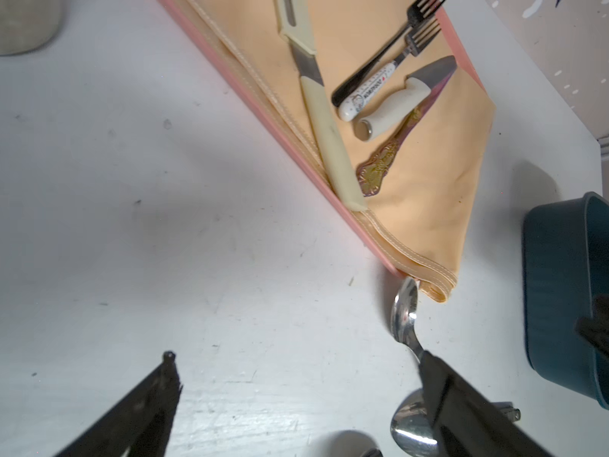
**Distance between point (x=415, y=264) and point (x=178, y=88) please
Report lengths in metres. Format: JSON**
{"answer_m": 0.218}

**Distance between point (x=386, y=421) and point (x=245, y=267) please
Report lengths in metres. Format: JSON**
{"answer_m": 0.175}

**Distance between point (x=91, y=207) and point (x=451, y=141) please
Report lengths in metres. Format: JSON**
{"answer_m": 0.321}

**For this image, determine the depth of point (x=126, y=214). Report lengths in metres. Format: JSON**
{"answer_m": 0.139}

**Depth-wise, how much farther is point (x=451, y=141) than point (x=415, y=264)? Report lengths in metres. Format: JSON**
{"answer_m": 0.057}

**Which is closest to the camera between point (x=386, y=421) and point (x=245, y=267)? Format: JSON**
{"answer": "point (x=245, y=267)"}

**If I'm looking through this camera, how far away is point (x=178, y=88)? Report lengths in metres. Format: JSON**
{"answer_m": 0.156}

